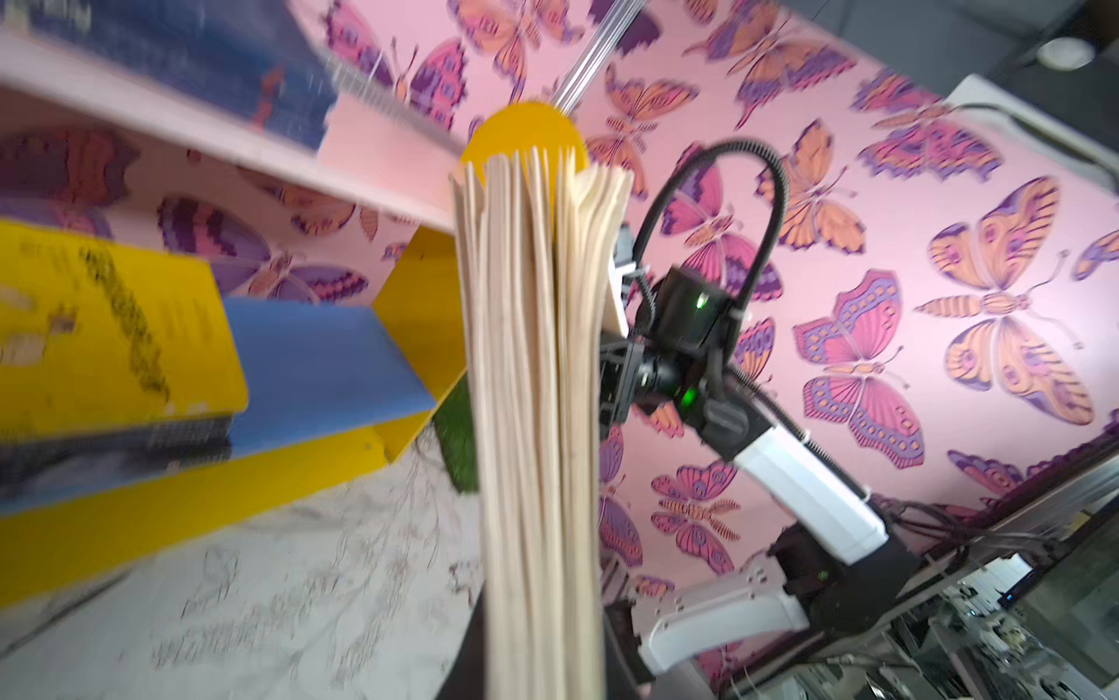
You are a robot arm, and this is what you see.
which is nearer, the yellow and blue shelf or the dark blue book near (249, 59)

The dark blue book

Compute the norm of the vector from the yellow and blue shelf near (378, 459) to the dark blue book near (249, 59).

53.6 cm

